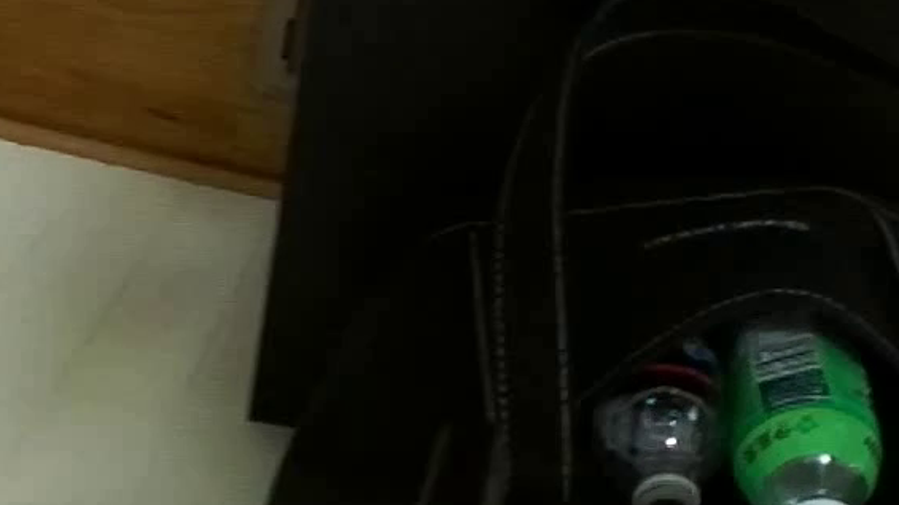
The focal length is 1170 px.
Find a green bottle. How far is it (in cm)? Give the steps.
Position in the image: (807, 430)
Edges: (729, 454), (882, 454)
Size in pixels = 882 − 729 = 153 px
Real size ≈ 6.4 cm
Distance from the camera = focal length × real size / size in pixels = 1170 × 6.4 / 153 = 48.9 cm
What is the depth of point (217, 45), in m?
1.117
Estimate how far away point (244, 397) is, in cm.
86.9
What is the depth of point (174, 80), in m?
1.130
